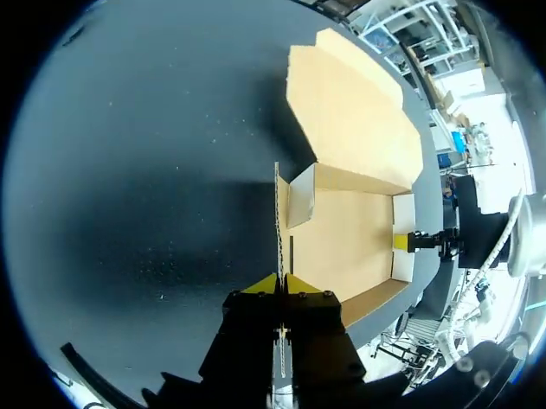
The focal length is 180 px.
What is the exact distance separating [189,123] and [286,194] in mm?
106

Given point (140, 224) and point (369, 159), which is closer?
point (140, 224)

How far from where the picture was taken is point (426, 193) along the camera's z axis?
1.103 feet

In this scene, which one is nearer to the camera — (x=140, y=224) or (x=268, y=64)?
(x=140, y=224)

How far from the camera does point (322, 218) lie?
0.182m

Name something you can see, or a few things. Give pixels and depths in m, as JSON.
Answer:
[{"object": "box floor", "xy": [351, 244], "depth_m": 0.199}]

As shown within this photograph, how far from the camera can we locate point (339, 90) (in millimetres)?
138

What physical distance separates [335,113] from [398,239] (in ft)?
0.699

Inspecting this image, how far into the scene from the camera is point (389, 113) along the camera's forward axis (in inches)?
7.16

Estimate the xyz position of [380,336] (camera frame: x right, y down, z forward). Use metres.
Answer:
(1.022, 1.274, 1.178)

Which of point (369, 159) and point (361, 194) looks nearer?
point (369, 159)

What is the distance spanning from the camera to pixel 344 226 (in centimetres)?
19.6

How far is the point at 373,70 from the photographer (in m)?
0.162

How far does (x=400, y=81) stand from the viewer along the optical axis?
0.367 m

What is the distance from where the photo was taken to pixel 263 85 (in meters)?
0.164

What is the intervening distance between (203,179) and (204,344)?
15.0 cm

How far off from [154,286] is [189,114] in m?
0.146

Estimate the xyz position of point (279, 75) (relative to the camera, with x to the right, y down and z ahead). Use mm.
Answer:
(5, -150, 173)
